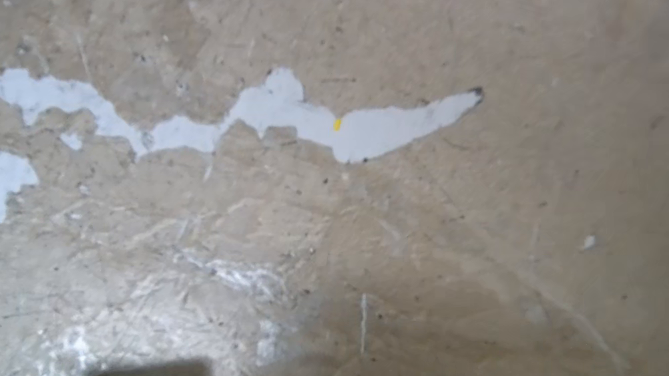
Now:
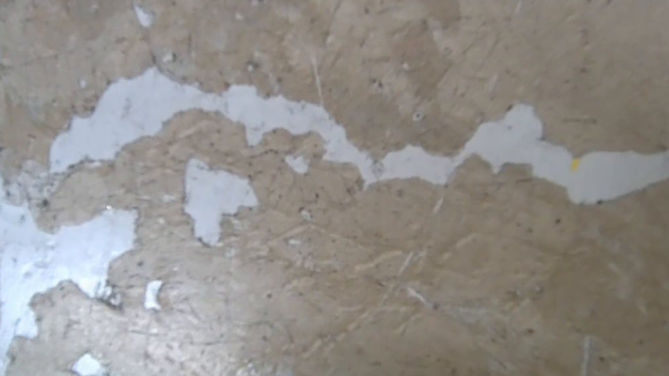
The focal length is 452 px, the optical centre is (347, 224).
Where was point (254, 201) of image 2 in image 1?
[35, 179]
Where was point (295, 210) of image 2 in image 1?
[73, 186]
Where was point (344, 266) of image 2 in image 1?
[123, 236]
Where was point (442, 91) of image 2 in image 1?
[202, 60]
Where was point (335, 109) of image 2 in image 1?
[102, 85]
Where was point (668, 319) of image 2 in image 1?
[444, 274]
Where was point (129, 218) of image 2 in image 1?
out of view
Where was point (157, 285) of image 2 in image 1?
out of view
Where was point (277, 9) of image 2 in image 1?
out of view
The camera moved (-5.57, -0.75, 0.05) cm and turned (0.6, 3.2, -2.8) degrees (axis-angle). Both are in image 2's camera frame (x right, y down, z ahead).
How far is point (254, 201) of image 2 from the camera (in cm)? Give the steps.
Same point in image 1: (35, 179)
Lens distortion: small
Corrected for the turn = (35, 179) rotated by (-0.6, -3.2, 2.8) degrees = (-1, 166)
Shift in x = -1 - 254 = -255 px
Pixels from centre = -1 - 347 = -348 px
Depth = (focal length * move right - pixels from centre * move ahead) / shift = (452 * (-5.57) - (-348) * 0.05) / (-255) = (-2517.64 - (-17.4)) / (-255) = -2500.24 / (-255) = 9.8 cm
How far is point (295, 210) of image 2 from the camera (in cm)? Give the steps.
Same point in image 1: (73, 186)
Lens distortion: small
Corrected for the turn = (73, 186) rotated by (-0.6, -3.2, 2.8) degrees = (40, 175)
Shift in x = 40 - 295 = -255 px
Pixels from centre = 40 - 347 = -307 px
Depth = (focal length * move right - pixels from centre * move ahead) / shift = (452 * (-5.57) - (-307) * 0.05) / (-255) = (-2517.64 - (-15.35)) / (-255) = -2502.29 / (-255) = 9.8 cm
